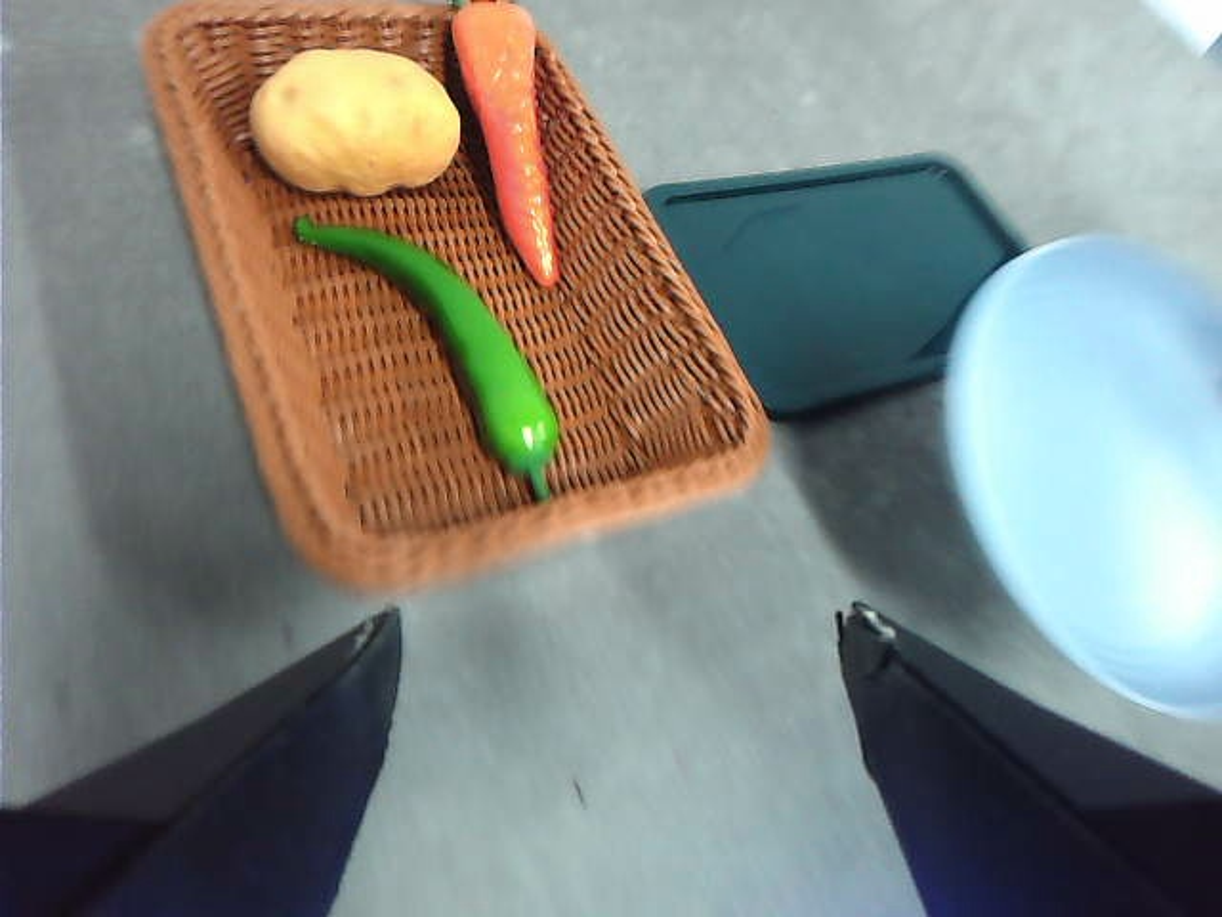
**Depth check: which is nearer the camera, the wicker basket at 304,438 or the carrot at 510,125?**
The wicker basket is nearer.

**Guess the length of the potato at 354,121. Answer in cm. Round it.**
It comes to about 9 centimetres.

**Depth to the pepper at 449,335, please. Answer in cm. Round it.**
Around 37 centimetres.

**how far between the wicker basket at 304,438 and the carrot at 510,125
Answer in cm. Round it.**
Somewhere around 20 centimetres.

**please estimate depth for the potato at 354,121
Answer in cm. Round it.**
Close to 38 centimetres.

